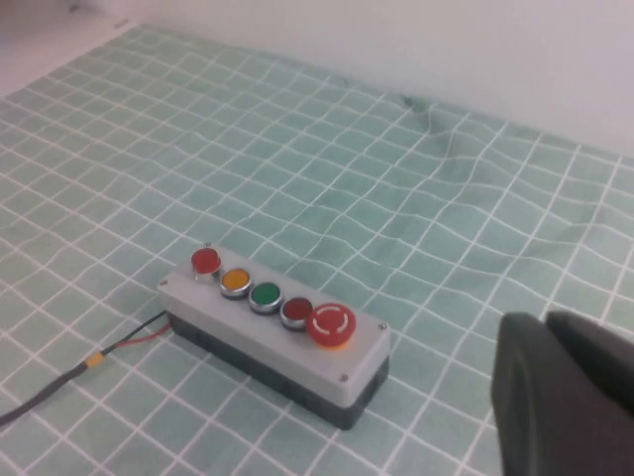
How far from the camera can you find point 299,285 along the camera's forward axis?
1.682ft

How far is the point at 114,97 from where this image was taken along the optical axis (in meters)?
0.929

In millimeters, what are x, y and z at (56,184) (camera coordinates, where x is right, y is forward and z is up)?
(-321, 769, 76)

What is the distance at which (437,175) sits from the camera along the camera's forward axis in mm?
726

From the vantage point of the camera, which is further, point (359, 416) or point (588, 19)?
point (588, 19)

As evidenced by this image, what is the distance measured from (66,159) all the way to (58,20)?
19.92 inches

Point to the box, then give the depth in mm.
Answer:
[278, 342], 476 mm

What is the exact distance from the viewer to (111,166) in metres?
0.792

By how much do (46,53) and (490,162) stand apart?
2.616 ft

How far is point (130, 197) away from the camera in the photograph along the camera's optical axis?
0.737m

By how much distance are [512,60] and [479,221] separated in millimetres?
220

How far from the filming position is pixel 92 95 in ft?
3.082

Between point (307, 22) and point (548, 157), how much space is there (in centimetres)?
40.1

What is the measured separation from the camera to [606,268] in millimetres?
597

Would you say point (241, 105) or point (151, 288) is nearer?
point (151, 288)

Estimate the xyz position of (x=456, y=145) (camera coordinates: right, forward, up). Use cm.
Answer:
(18.7, 76.2, 12.6)

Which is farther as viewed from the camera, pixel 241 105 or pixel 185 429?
pixel 241 105

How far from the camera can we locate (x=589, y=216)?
652 mm
